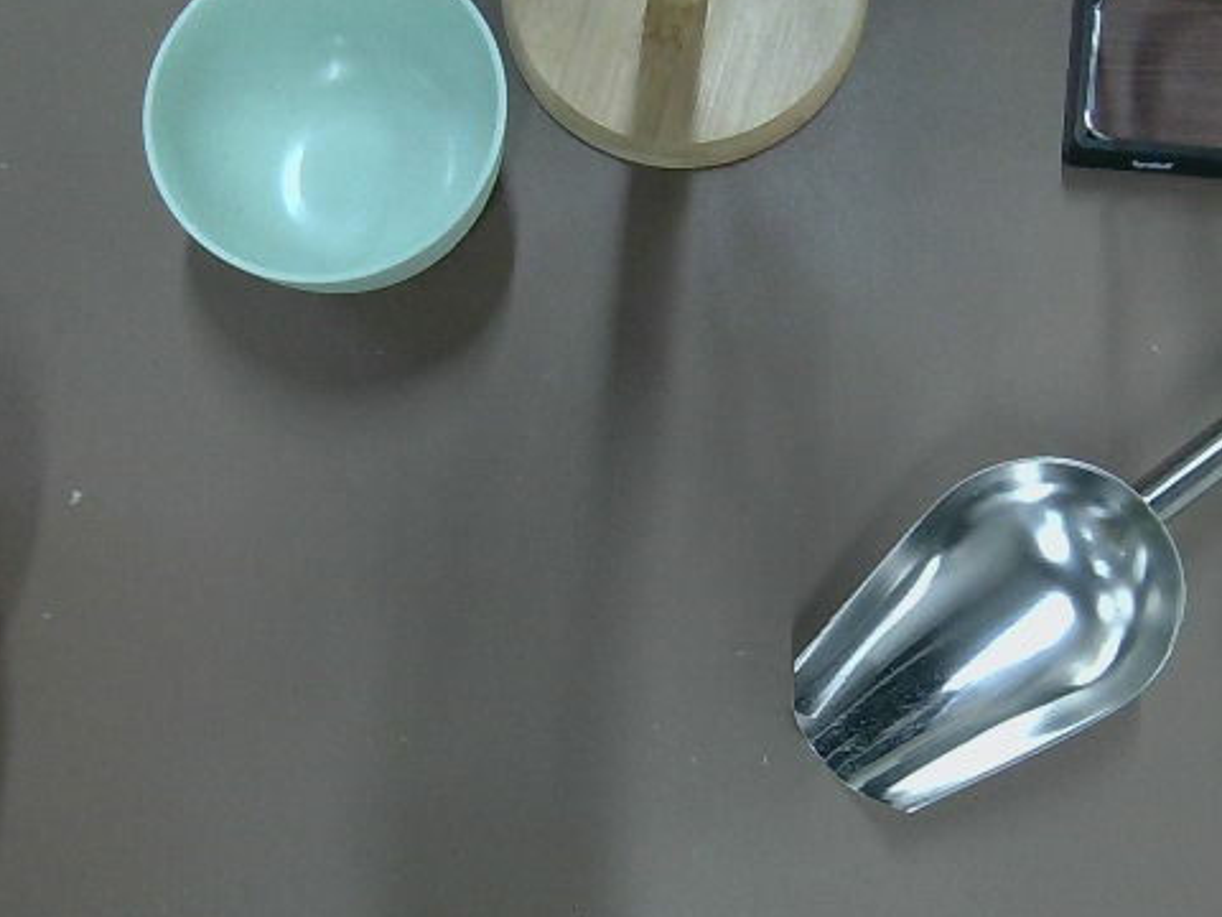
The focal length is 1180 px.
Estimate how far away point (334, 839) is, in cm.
45.5
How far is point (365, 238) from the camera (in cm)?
47.2
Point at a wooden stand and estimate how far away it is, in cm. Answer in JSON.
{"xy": [675, 67], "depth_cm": 47.9}
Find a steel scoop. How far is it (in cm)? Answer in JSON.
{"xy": [1019, 615], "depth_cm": 42.9}
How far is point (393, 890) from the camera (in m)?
0.452
